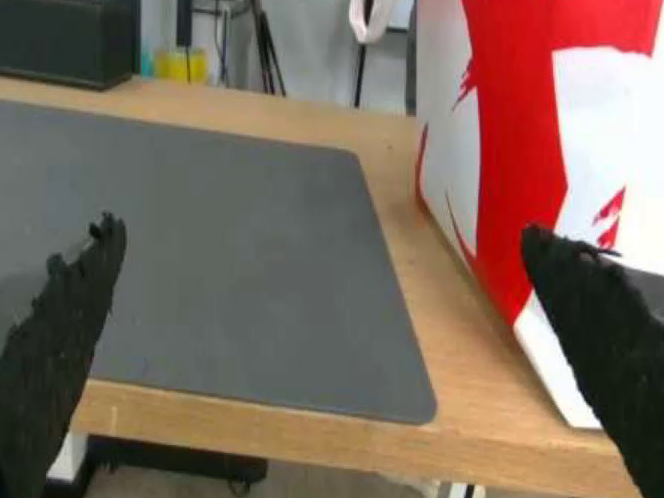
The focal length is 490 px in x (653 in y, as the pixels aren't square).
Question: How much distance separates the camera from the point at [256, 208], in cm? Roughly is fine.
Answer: 42 cm

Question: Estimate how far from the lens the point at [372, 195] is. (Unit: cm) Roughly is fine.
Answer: 49 cm

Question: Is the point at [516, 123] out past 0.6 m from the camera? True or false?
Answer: false

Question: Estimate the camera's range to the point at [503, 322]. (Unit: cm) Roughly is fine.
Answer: 33 cm

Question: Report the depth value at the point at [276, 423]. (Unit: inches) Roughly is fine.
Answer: 10 in

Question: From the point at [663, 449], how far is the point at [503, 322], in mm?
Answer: 249 mm

